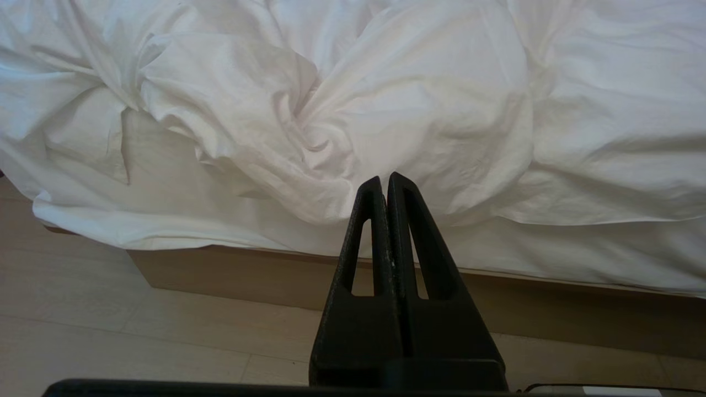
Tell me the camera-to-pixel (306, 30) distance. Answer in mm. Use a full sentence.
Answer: In camera coordinates, pixel (306, 30) has a depth of 527 mm.
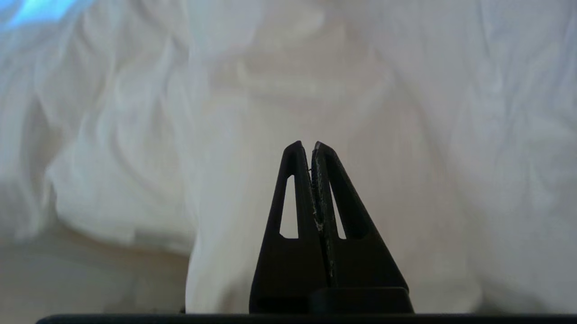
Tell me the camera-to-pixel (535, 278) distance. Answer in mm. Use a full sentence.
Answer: In camera coordinates, pixel (535, 278) has a depth of 339 mm.
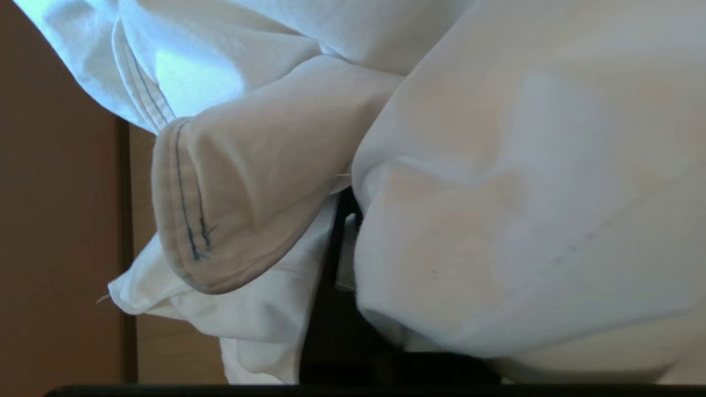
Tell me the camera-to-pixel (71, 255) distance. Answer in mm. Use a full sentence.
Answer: In camera coordinates, pixel (71, 255) has a depth of 924 mm.
